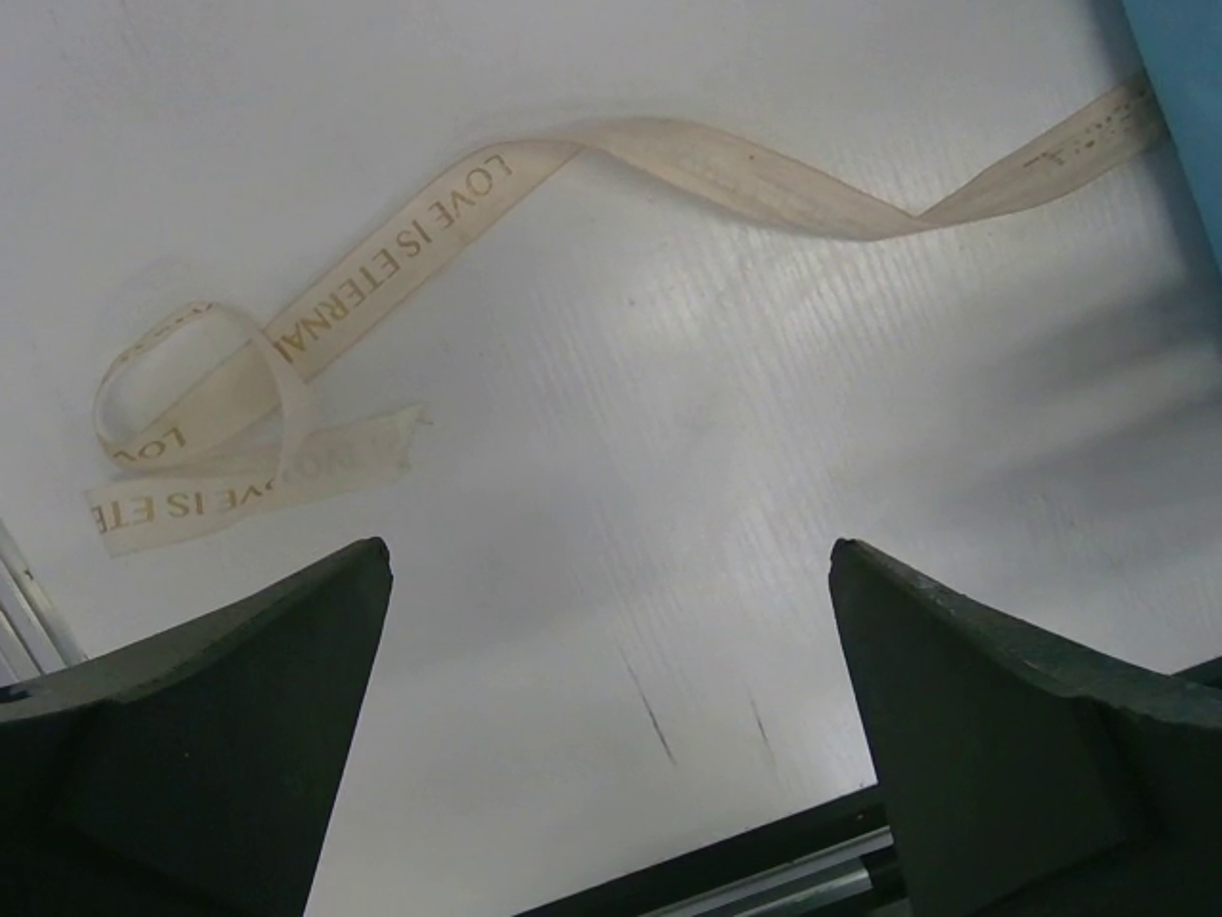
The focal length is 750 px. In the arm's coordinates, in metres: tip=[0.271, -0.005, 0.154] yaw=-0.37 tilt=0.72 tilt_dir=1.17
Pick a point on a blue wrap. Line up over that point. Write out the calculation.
Blue wrap: pixel (1177, 33)
Going straight down, the gripper lands at: (604, 452)
Error right in the picture ≈ 0.194 m
Error up in the picture ≈ 0.144 m
Picture right, in the arm's axes = (cos(yaw), sin(yaw)) = (cos(-0.37), sin(-0.37)) = (0.932, -0.362)
Picture up, in the arm's axes = (-sin(yaw), cos(yaw)) = (0.362, 0.932)
Move = error right · picture right + error up · picture up = 0.194 · (0.932, -0.362) + 0.144 · (0.362, 0.932) = (0.233, 0.064) m
New position = tip + move = (0.271, -0.005) + (0.233, 0.064) = (0.504, 0.059) m
Distance to move = √(0.233² + 0.064²) = 0.242 m
Lined up already (within 0.02 m)? 0.242 ≥ 0.02, so no
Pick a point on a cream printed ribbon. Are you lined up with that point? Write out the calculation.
Cream printed ribbon: pixel (197, 486)
Going straight down, the gripper lands at: (604, 452)
Error right in the picture ≈ -0.148 m
Error up in the picture ≈ -0.008 m
Picture right, in the arm's axes = (cos(yaw), sin(yaw)) = (cos(-0.37), sin(-0.37)) = (0.932, -0.362)
Picture up, in the arm's axes = (-sin(yaw), cos(yaw)) = (0.362, 0.932)
Move = error right · picture right + error up · picture up = -0.148 · (0.932, -0.362) + (-0.008) · (0.362, 0.932) = (-0.141, 0.046) m
New position = tip + move = (0.271, -0.005) + (-0.141, 0.046) = (0.130, 0.041) m
Distance to move = √((-0.141)² + 0.046²) = 0.148 m
Lined up (within 0.02 m)? 0.148 ≥ 0.02, so no
